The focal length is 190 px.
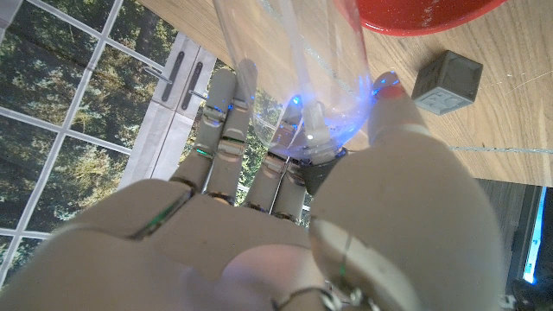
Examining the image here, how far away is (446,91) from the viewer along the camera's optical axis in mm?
265

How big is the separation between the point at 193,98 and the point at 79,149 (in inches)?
10.13

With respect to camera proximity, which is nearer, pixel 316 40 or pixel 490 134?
pixel 316 40

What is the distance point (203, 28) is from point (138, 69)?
0.175 meters

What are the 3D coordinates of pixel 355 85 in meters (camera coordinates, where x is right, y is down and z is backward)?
(0.033, -0.031, -0.085)

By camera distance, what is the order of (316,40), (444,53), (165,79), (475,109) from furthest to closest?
1. (165,79)
2. (475,109)
3. (444,53)
4. (316,40)

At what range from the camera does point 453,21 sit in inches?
7.28

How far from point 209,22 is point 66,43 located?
285 millimetres

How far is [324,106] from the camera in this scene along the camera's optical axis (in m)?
0.084

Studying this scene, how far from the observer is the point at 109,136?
0.434m

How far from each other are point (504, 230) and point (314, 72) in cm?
158.5

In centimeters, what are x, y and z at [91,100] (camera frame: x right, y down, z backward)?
(-40.4, -12.2, -41.4)

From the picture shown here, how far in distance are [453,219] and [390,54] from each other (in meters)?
0.352

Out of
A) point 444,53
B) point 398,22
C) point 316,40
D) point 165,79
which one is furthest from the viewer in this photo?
point 165,79

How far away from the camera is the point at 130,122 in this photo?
449mm

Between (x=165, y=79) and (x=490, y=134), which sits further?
(x=165, y=79)

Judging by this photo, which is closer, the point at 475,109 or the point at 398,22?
the point at 398,22

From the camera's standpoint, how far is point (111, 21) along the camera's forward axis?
0.421m

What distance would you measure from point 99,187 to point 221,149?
491 mm

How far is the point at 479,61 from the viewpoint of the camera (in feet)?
0.876

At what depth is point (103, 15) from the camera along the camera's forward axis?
414 mm

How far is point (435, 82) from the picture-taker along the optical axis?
10.71 inches

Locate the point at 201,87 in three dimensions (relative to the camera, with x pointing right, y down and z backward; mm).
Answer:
(-209, -185, -517)
